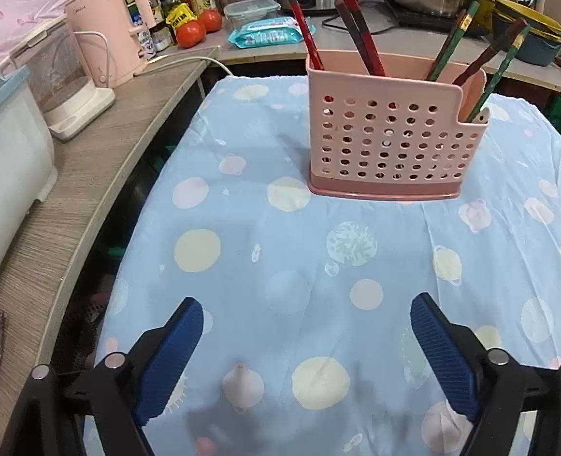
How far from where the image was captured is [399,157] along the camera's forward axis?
27.4 cm

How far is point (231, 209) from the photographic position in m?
0.330

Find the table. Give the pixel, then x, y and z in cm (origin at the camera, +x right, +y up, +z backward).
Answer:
[352,269], at (6.8, -4.0, -27.5)

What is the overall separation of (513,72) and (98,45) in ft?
3.061

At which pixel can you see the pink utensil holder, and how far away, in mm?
(394, 134), 252 mm

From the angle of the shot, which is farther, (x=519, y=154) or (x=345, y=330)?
(x=519, y=154)

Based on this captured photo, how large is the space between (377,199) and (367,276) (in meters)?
0.096

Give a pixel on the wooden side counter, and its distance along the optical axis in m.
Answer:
(121, 153), 0.367 m

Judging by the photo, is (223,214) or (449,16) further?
(449,16)

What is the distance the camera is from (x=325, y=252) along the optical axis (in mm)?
288

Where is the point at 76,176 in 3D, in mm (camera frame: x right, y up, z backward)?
(-302, 71, -357)

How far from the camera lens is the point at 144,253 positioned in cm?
31.4

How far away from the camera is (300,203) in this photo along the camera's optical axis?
326 millimetres

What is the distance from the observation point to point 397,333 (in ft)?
0.768

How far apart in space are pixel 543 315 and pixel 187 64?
2.336 ft

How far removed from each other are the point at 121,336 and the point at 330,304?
213 mm

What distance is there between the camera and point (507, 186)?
0.305m

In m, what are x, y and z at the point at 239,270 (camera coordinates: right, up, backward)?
(-0.040, -0.042, -0.288)

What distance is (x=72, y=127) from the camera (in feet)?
1.360

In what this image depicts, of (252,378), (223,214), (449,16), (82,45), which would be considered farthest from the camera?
(449,16)
